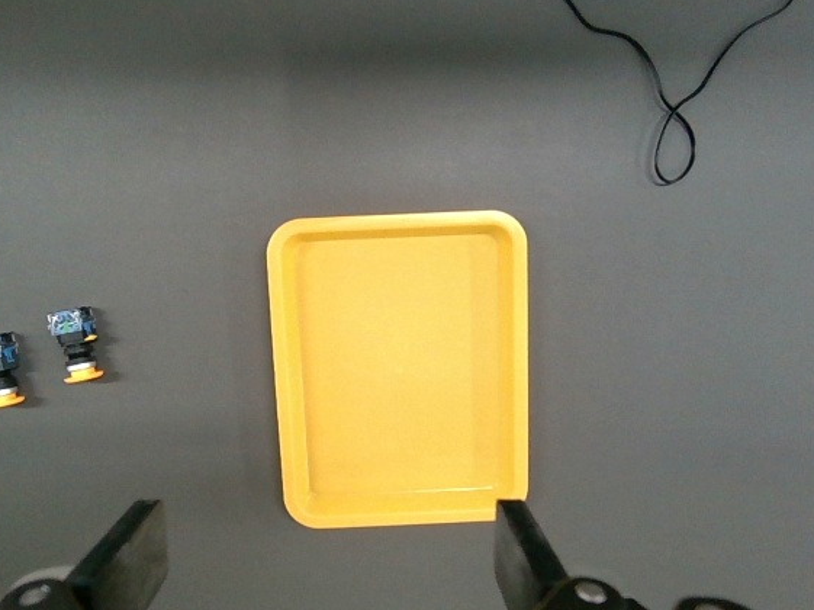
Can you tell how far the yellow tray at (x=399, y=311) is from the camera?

Somewhere near 60.5 centimetres.

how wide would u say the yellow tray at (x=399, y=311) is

26.1 centimetres wide.

